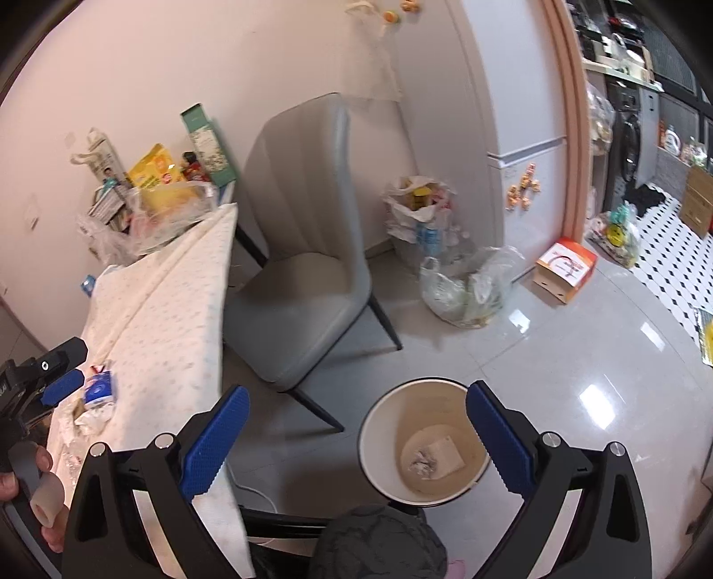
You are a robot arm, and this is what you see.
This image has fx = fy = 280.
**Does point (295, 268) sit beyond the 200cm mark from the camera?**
No.

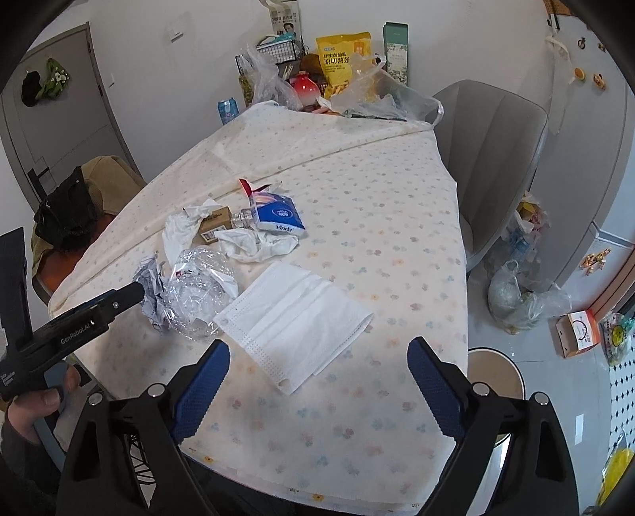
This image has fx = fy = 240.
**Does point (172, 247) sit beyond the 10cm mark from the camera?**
Yes.

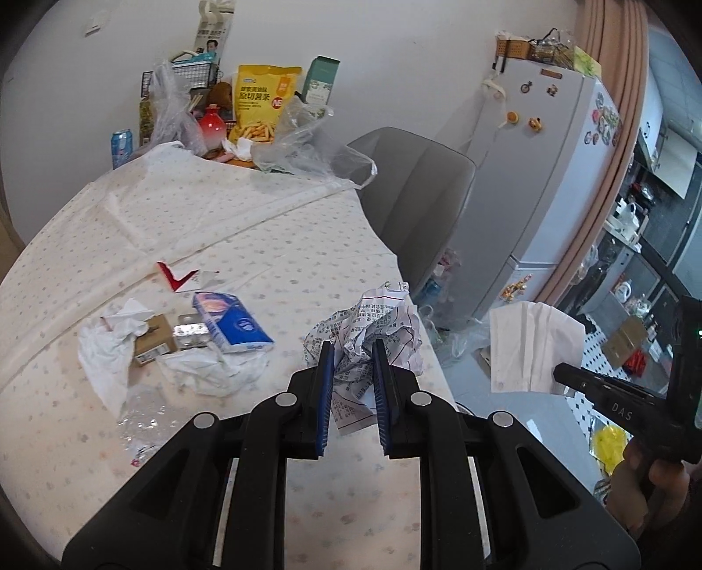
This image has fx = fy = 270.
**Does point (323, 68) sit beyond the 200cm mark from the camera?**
No.

